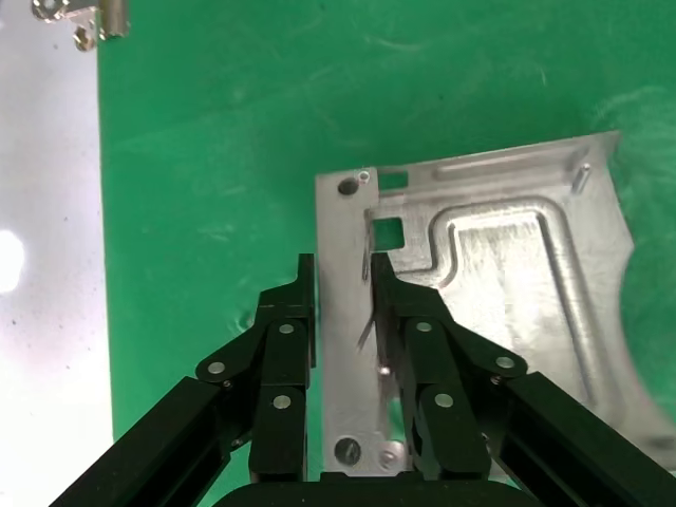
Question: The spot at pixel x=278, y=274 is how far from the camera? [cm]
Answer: 20.3 cm

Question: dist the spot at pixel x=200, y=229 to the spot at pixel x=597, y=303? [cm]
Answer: 17.0 cm

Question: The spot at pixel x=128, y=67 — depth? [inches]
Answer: 10.0 in

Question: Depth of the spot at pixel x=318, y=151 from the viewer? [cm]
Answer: 21.2 cm

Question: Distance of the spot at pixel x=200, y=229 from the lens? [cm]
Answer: 22.0 cm

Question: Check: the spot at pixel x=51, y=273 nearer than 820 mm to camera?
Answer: yes

